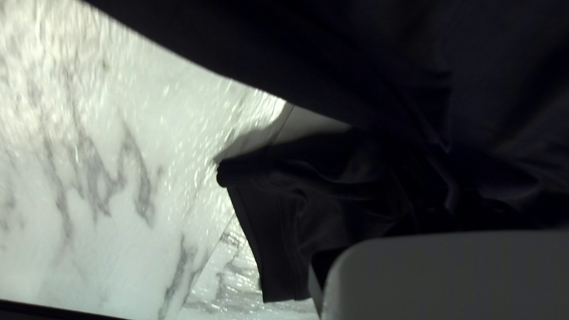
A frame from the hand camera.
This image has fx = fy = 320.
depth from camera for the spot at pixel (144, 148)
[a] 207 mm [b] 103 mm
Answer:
a
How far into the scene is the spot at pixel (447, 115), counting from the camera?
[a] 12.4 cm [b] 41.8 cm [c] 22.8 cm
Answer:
c
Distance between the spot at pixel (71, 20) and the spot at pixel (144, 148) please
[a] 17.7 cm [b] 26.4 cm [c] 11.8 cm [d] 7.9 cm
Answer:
d
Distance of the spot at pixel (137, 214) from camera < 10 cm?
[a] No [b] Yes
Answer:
a
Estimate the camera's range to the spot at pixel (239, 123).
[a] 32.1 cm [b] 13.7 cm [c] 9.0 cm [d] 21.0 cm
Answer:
d
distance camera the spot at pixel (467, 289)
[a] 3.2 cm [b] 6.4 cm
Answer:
b
